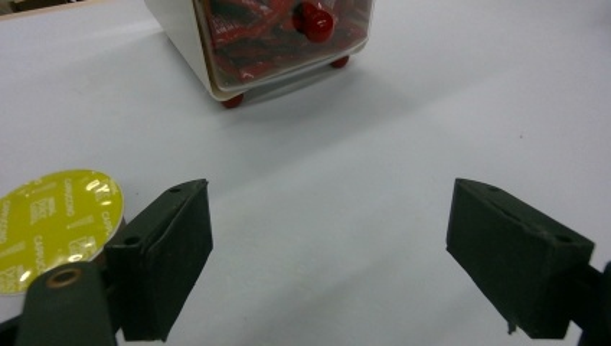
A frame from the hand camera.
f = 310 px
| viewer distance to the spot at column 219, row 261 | 6 inches. |
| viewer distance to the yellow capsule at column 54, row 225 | 4 inches. |
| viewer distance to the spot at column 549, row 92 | 9 inches. |
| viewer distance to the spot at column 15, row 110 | 9 inches. |
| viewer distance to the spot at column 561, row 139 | 8 inches. |
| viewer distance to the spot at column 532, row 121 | 8 inches. |
